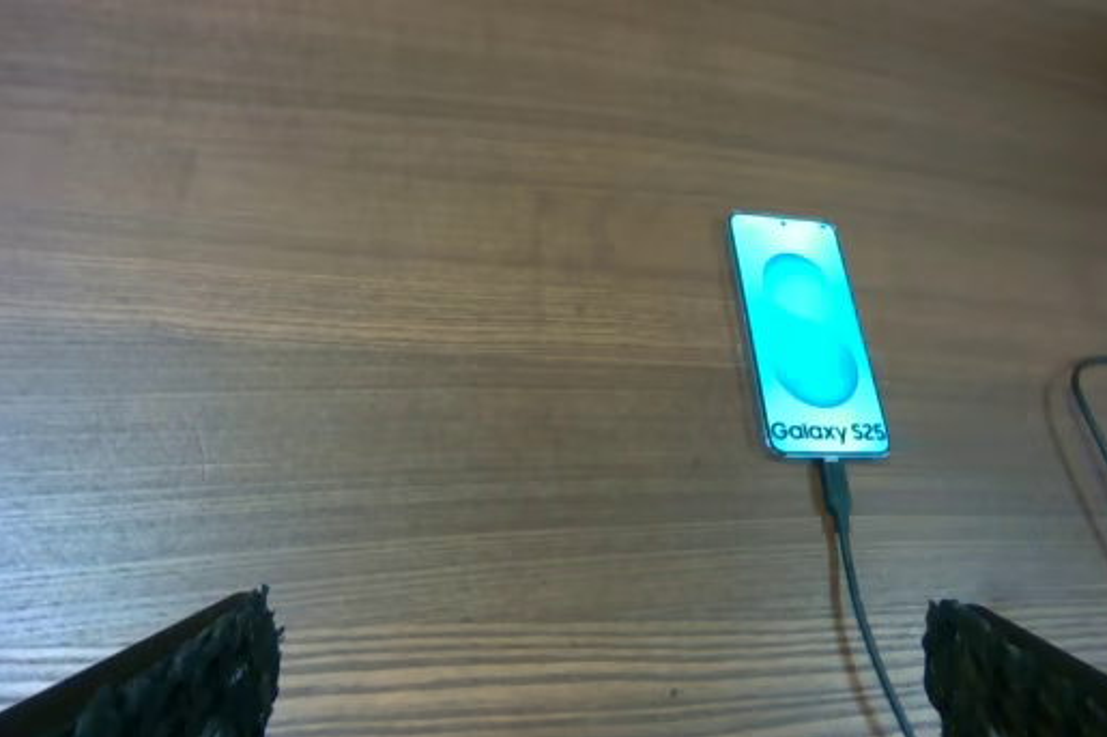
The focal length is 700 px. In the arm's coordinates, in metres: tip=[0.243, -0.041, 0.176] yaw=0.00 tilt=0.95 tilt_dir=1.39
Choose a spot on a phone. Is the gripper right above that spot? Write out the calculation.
Phone: at (822, 417)
Going straight down, the gripper lands at: (483, 699)
Gap right in the image ≈ 0.155 m
Gap up in the image ≈ 0.134 m
Image right, in the arm's axes = (cos(yaw), sin(yaw)) = (cos(0.00), sin(0.00)) = (1.000, 0.000)
Image up, in the arm's axes = (-sin(yaw), cos(yaw)) = (0.000, 1.000)
Move = gap right * image right + gap up * image up = 0.155 * (1.000, 0.000) + 0.134 * (0.000, 1.000) = (0.155, 0.134) m
New position = tip + move = (0.243, -0.041) + (0.155, 0.134) = (0.398, 0.093) m
Length of the move = sqrt(0.155^2 + 0.134^2) = 0.205 m
Lined up (within 0.02 m)? 0.205 >= 0.02, so no
